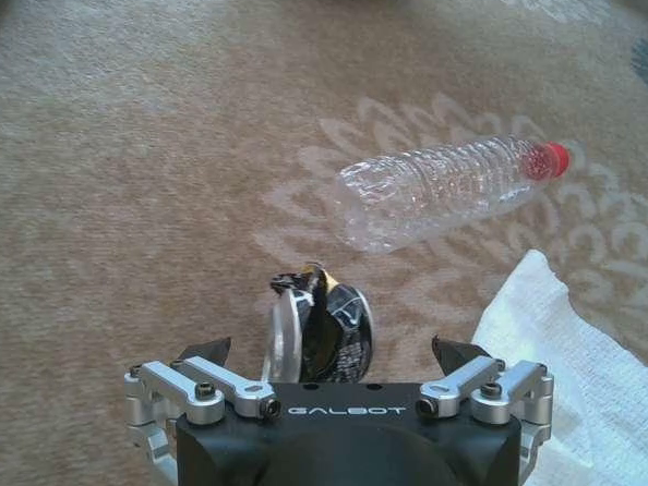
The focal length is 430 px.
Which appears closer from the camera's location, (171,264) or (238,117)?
(171,264)

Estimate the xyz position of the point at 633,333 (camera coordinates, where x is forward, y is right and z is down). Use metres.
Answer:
(0.360, 0.258, 0.076)

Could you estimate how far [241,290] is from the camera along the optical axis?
0.277 m

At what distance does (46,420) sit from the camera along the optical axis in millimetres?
204

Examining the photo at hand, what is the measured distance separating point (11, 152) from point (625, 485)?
1.475 ft

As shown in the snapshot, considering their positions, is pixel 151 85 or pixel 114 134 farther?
pixel 151 85

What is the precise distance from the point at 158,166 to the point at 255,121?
10.5 cm

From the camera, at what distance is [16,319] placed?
0.227 m

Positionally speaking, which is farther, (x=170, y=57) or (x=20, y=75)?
(x=170, y=57)

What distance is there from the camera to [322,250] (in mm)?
314

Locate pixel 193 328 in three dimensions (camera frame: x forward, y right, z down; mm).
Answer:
(252, -78, 51)

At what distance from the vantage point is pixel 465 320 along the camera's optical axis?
315mm

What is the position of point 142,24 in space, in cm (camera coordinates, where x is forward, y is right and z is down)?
(42.0, -18.1, -21.8)

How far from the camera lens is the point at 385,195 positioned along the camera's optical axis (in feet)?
0.976

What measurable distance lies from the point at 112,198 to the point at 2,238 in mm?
68

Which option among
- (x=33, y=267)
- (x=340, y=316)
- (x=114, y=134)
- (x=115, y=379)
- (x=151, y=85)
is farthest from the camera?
(x=151, y=85)

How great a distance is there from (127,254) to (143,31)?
0.874ft

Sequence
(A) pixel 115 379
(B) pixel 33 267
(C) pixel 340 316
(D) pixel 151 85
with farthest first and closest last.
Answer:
(D) pixel 151 85 > (B) pixel 33 267 > (A) pixel 115 379 > (C) pixel 340 316

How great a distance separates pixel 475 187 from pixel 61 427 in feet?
1.038

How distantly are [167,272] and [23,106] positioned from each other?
0.185 m

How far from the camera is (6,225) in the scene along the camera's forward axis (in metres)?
0.257

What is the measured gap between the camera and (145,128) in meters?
0.339

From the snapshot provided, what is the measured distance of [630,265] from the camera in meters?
0.417
